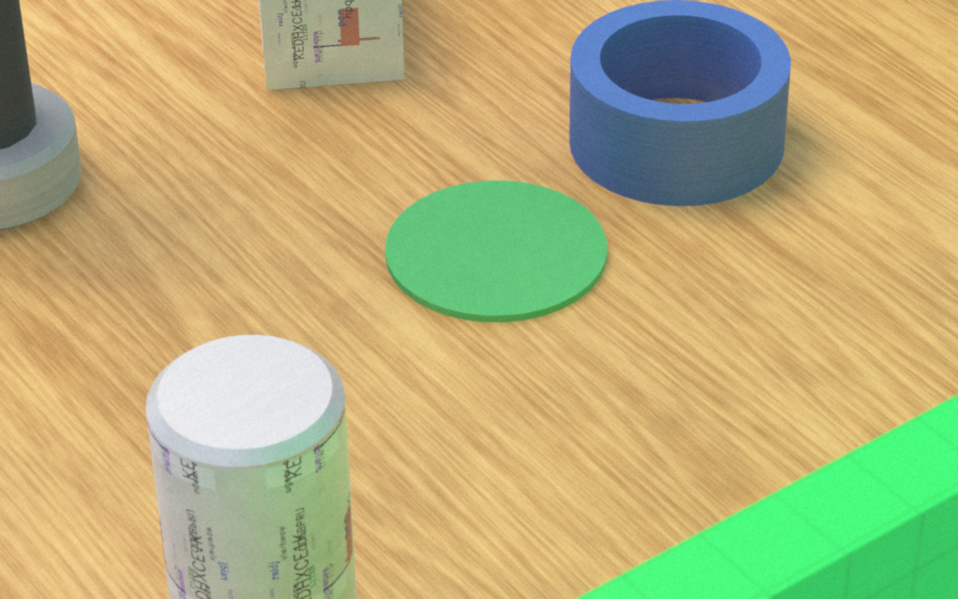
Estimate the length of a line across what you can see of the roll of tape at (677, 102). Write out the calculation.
Actual span ≈ 10.1 cm
Edges: (569, 96), (787, 109)
Span in pixels = sqrt((787 - 569)^2 + (109 - 96)^2) = 218 px
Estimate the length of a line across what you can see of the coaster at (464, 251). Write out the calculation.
Actual span ≈ 10.0 cm
Edges: (385, 251), (606, 251)
Span in pixels = 606 - 385 = 221 px
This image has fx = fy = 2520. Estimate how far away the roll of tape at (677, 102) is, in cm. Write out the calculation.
Distance from the camera = focal length * actual span / span in pixels = 2520 * 10.1 / 218 = 116.8 cm
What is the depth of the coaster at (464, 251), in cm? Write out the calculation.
Distance from the camera = focal length * actual span / span in pixels = 2520 * 10.0 / 221 = 114.0 cm
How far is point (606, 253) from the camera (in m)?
1.142
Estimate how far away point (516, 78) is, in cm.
126.1
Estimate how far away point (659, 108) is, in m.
1.155
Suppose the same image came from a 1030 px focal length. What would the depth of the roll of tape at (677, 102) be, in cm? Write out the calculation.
Distance from the camera = focal length * actual span / span in pixels = 1030 * 10.1 / 218 = 47.7 cm
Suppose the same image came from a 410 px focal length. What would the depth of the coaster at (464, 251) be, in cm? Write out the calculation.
Distance from the camera = focal length * actual span / span in pixels = 410 * 10.0 / 221 = 18.6 cm
